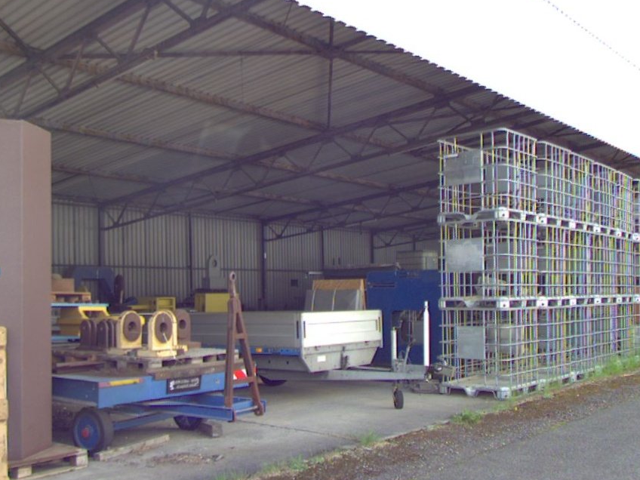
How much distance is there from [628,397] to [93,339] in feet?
23.9

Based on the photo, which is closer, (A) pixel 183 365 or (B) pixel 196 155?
(A) pixel 183 365

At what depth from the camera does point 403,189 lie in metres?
24.6

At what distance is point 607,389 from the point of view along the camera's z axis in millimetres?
11146

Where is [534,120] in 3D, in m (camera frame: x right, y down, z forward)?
(4.91, -2.65, 18.32)

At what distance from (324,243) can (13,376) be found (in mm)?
25899

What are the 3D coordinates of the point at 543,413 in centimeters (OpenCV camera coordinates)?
(257, 195, 905)

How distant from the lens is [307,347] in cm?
908

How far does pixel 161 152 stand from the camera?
1779cm

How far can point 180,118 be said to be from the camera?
50.8ft

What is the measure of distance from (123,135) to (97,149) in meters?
1.38

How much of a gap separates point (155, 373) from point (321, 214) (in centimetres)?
2348

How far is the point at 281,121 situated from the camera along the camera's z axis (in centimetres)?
1658

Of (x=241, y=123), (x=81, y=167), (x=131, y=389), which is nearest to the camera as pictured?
(x=131, y=389)

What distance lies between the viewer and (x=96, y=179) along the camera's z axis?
1970 cm

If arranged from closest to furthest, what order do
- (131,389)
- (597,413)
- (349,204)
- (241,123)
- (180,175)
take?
(131,389), (597,413), (241,123), (180,175), (349,204)

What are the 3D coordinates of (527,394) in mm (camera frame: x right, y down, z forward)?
(2672, 1953, 10144)

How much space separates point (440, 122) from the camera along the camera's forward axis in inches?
718

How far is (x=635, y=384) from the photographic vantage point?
1190cm

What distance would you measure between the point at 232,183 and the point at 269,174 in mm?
1331

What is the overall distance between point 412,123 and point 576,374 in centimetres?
793

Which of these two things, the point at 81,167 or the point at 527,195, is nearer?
the point at 527,195

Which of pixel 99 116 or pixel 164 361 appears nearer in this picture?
pixel 164 361
